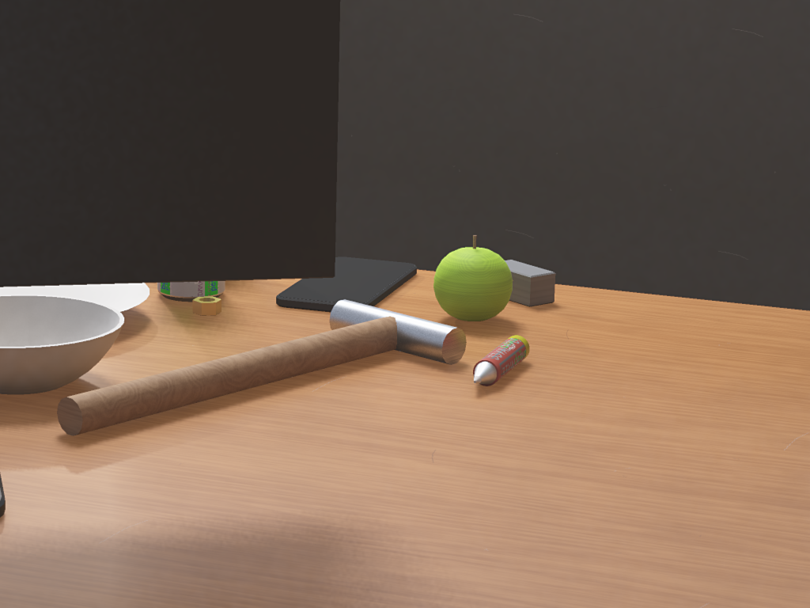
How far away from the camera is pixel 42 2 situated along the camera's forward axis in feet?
4.16

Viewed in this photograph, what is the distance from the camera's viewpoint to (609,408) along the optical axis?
1.51 m

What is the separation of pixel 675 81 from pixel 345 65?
1.066 ft

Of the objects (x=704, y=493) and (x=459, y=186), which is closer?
(x=704, y=493)

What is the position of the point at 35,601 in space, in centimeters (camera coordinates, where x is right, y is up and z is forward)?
(-18.9, -15.2, 115.0)

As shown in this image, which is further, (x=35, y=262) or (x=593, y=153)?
(x=593, y=153)

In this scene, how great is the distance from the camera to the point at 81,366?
149.3 centimetres

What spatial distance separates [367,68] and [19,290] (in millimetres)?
539

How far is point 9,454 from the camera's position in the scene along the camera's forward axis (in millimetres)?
1379

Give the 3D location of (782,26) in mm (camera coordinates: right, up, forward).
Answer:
(341, 250, 2031)

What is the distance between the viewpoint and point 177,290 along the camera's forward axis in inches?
69.05

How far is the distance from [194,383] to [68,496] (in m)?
0.19

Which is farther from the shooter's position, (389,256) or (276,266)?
(389,256)

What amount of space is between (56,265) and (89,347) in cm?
18.6

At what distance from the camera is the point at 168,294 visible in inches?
69.23

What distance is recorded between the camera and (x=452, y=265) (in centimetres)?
170.1

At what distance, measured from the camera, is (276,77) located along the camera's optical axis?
1308 mm
